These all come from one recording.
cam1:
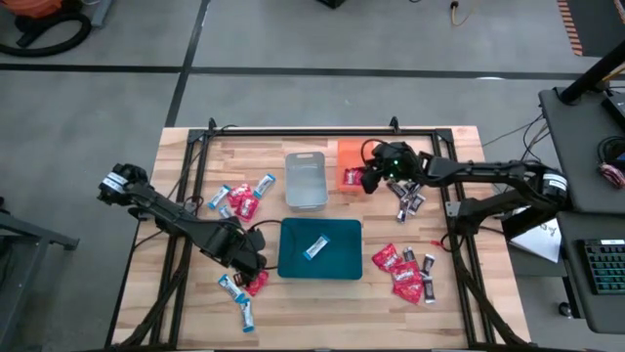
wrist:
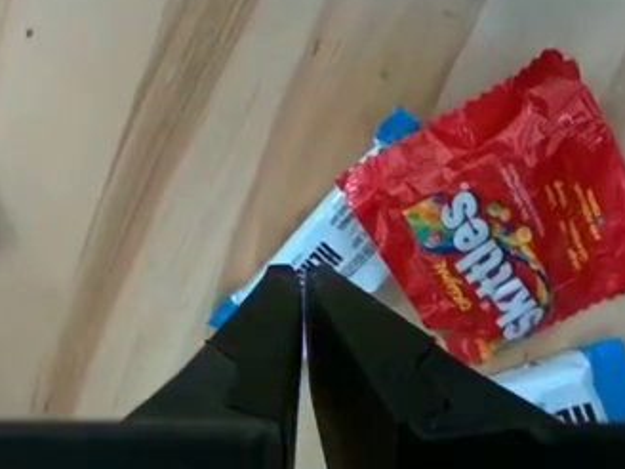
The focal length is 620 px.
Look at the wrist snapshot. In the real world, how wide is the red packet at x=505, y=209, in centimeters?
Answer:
7 centimetres
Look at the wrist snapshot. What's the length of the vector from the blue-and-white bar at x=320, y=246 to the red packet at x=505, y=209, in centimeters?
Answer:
5 centimetres
